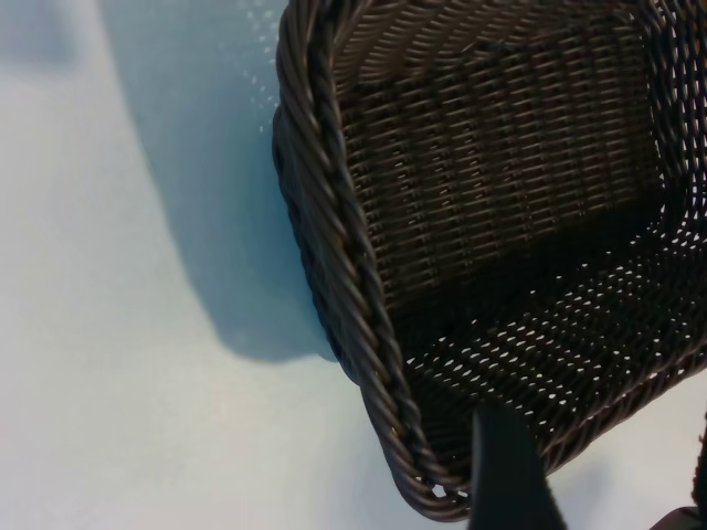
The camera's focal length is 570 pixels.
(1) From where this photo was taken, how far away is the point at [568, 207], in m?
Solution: 0.316 metres.
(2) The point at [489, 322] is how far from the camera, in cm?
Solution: 29.7 centimetres.
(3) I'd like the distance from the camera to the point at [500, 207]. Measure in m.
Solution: 0.297 metres.
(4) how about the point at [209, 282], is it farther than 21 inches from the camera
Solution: Nope.
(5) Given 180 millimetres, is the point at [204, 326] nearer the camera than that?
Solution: Nope.
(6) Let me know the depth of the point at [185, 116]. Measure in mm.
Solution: 228 millimetres.
